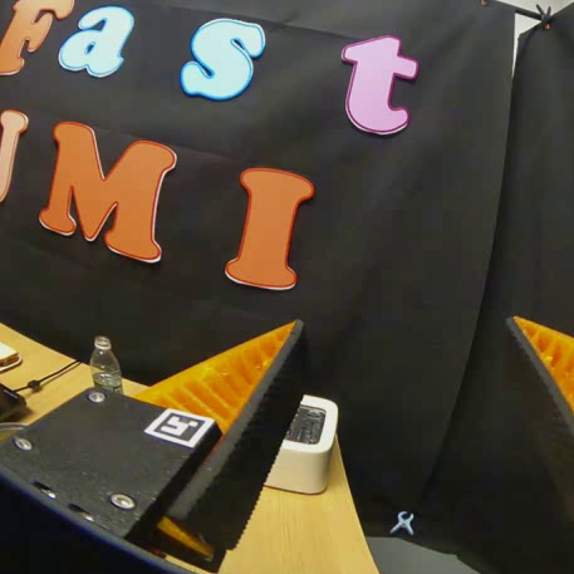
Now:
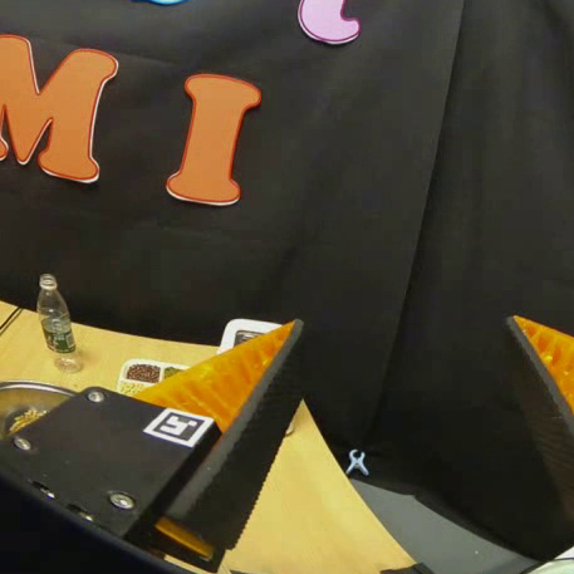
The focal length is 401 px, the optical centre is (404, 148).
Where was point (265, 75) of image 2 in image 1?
[317, 169]
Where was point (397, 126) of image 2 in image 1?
[456, 210]
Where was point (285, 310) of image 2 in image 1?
[342, 388]
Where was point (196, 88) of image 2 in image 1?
[251, 181]
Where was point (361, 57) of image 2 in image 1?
[411, 146]
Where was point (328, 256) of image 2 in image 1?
[389, 340]
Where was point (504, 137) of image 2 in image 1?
[563, 215]
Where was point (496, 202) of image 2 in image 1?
[558, 283]
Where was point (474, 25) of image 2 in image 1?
[527, 100]
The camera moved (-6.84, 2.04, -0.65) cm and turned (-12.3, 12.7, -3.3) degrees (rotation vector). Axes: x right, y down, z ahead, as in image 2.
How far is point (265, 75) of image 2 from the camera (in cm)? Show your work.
Same point in image 1: (317, 169)
Lens distortion: too large to triangulate
Estimated depth ≈ 70.2 cm
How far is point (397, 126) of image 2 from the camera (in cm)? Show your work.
Same point in image 1: (456, 210)
Lens distortion: too large to triangulate
Estimated depth ≈ 87.6 cm
